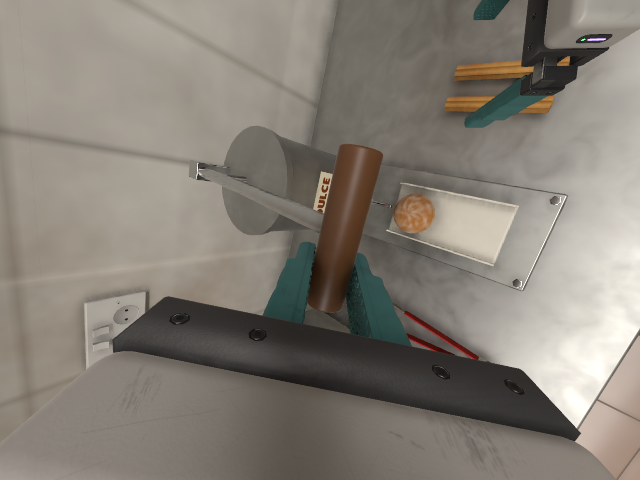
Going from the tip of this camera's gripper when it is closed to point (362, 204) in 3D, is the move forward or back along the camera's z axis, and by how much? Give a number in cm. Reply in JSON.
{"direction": "back", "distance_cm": 4.8}

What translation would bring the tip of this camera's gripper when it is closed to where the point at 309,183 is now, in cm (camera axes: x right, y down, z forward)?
(-2.2, -9.3, 14.7)

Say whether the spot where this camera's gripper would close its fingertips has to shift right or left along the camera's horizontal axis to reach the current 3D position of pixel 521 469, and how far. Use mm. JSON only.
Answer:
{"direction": "right", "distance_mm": 30}

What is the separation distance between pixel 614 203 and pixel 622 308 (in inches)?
5.73

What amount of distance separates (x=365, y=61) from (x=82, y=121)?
0.534m

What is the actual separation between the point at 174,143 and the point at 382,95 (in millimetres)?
428

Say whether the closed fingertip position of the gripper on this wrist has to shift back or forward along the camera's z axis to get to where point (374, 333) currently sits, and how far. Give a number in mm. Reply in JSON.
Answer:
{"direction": "back", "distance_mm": 90}

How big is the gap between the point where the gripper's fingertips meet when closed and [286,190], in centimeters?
14.4

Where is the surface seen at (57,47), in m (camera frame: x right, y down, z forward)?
(-0.321, -0.236, 0.301)

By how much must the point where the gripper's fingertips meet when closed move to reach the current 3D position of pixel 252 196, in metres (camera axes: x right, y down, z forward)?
(-0.069, -0.056, 0.041)

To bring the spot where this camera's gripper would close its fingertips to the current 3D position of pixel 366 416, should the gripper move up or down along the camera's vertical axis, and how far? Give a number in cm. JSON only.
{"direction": "down", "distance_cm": 1.9}

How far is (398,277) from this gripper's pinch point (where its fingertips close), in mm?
395

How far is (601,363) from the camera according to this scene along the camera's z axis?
0.356m

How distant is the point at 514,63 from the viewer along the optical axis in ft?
1.240

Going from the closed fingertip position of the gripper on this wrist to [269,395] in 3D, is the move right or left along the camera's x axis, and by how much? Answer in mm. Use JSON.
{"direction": "left", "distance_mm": 18}

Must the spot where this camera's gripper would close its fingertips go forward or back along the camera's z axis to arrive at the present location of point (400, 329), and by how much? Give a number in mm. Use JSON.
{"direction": "back", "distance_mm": 85}

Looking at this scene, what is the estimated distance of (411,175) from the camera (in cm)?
49.4

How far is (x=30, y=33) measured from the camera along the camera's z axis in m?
0.284

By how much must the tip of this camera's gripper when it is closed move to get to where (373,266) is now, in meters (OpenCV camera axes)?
(0.117, 0.045, 0.389)

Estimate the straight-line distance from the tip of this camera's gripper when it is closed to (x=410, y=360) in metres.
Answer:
0.119
